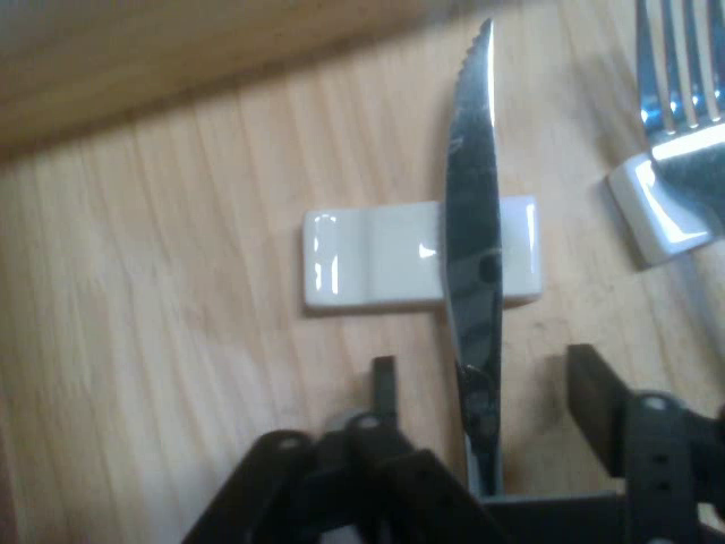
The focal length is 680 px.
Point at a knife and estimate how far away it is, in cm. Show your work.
Pixel: (474, 217)
Opposite edges: (443, 259), (501, 257)
Apparent span = √((501 - 443)² + (259 - 257)²) = 58 px
Physical span ≈ 1.7 cm
Depth = focal length · physical span / apparent span = 680 · 1.7 / 58 = 19.9 cm
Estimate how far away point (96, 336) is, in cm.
24.6
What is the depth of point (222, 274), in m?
0.240
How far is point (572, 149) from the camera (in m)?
0.223
